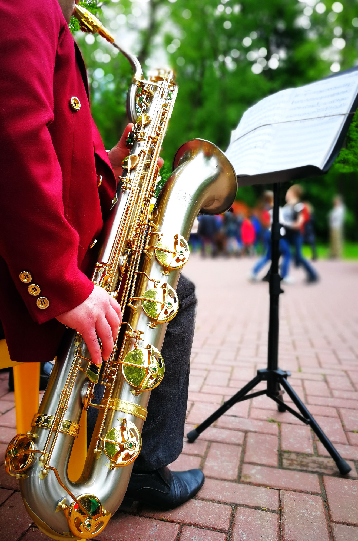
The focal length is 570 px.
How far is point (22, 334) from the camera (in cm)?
105.6
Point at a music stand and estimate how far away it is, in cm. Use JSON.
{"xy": [273, 362], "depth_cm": 167.5}
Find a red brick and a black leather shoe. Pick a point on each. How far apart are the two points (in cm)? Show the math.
Red brick: at (195, 514), depth ≈ 132.8 cm
Black leather shoe: at (163, 487), depth ≈ 131.6 cm
Gap across the image ≈ 10.1 cm
Depth gap = 132.8 - 131.6 = 1.2 cm
Straight-line distance = √(gap across the image² + depth gap²) = √(10.1² + 1.2²) = 10.2 cm
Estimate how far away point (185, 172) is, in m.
1.339
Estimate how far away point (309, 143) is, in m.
1.417
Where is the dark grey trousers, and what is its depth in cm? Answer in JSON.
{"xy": [168, 390], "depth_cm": 128.5}
